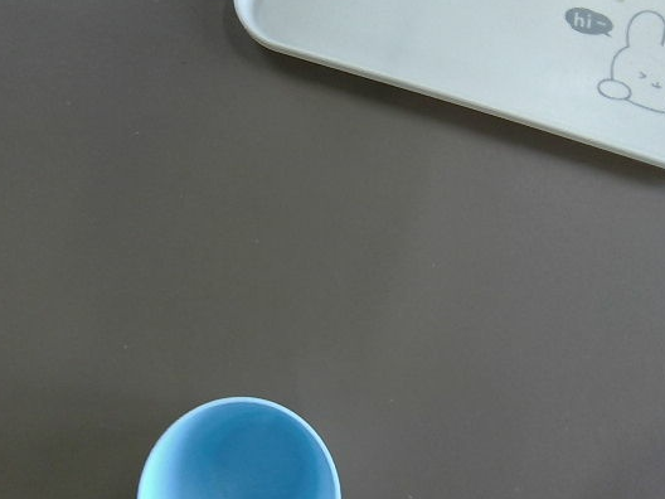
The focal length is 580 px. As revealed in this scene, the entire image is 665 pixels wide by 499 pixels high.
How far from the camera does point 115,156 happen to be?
0.33 m

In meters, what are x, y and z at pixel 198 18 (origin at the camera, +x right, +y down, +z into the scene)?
(-0.080, -0.137, 0.347)

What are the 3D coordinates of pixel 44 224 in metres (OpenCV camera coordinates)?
(-0.160, -0.014, 0.318)

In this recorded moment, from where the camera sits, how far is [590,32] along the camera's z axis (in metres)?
0.35

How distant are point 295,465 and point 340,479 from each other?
2.6 cm

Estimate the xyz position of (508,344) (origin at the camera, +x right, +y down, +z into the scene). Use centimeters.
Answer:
(9.3, 5.1, 31.2)

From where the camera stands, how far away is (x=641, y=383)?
31.0 centimetres

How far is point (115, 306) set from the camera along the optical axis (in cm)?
31.0

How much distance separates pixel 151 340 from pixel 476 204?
7.58 inches

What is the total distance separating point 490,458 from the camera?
300mm

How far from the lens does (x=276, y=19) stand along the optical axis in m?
0.35

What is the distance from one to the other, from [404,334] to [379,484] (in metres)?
0.08

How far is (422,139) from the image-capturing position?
0.34m

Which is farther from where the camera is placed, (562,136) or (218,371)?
(562,136)

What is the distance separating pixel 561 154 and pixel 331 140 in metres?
0.13

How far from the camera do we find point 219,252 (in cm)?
31.8

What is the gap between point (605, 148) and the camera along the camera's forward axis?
1.090ft

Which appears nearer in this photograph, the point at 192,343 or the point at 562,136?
the point at 192,343

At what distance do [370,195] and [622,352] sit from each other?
158mm

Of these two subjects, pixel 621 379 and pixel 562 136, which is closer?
pixel 621 379

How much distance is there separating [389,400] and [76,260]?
186mm
